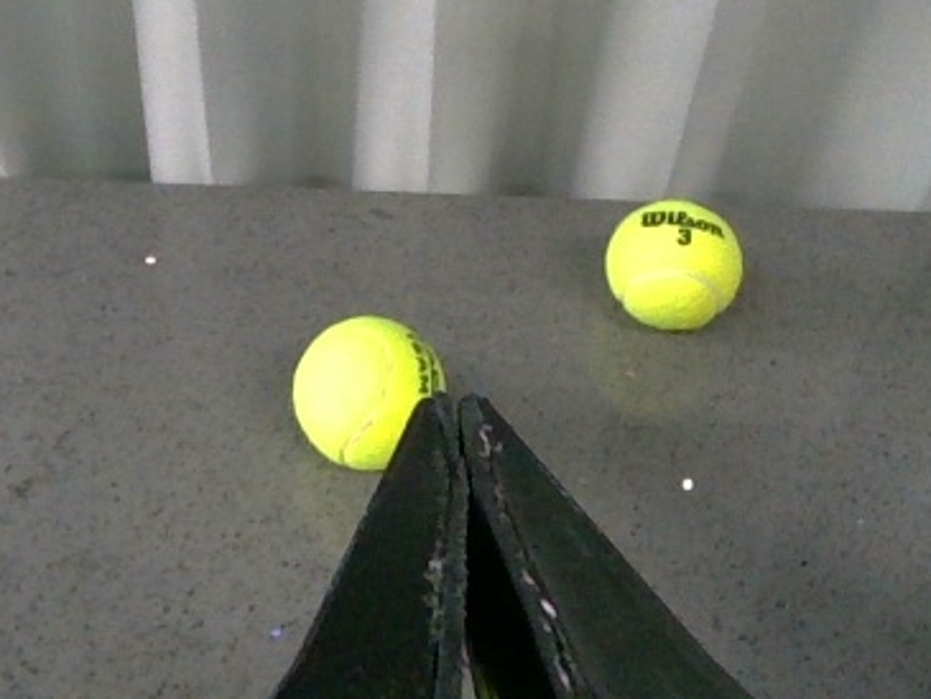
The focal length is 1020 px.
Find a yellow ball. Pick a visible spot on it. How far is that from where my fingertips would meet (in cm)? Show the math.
Where the fingertips would meet: at (429, 435), depth ≈ 10.2 cm
Yellow ball: at (674, 264), depth ≈ 51.4 cm
Forward = object depth - fingertip depth = 51.4 - 10.2 = 41.2 cm
Right of the fingertips ≈ 16.0 cm
Down from the fingertips ≈ 0.0 cm
Straight-line distance = sqrt(forward^2 + right^2 + down^2) = sqrt(41.2^2 + 16.0^2 + 0.0^2) = 44.2 cm
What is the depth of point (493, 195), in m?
0.656
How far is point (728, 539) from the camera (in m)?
0.436
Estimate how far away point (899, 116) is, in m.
0.620
